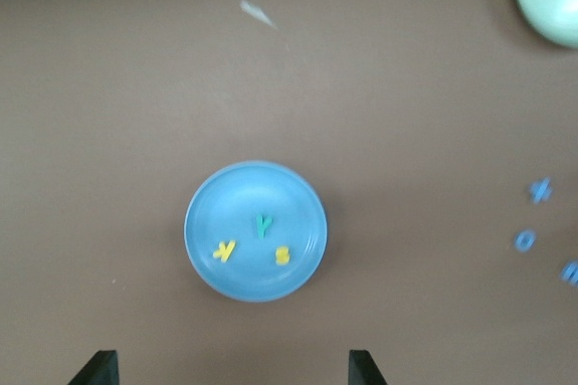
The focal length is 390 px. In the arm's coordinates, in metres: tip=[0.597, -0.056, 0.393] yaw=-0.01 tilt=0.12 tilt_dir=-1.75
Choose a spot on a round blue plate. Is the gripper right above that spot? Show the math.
Round blue plate: pixel (236, 201)
Spot straight below the gripper: (257, 198)
Gap right in the image ≈ -0.030 m
Gap up in the image ≈ -0.004 m
Image right, in the arm's axes = (cos(yaw), sin(yaw)) = (cos(-0.01), sin(-0.01)) = (1.000, -0.010)
Image up, in the arm's axes = (-sin(yaw), cos(yaw)) = (0.010, 1.000)
Move = gap right × image right + gap up × image up = -0.030 × (1.000, -0.010) + (-0.004) × (0.010, 1.000) = (-0.030, -0.004) m
Goal = tip + move = (0.597, -0.056) + (-0.030, -0.004) = (0.567, -0.060) m
Distance to move = √((-0.030)² + (-0.004)²) = 0.030 m
Lined up (within 0.02 m)? 0.030 ≥ 0.02, so no
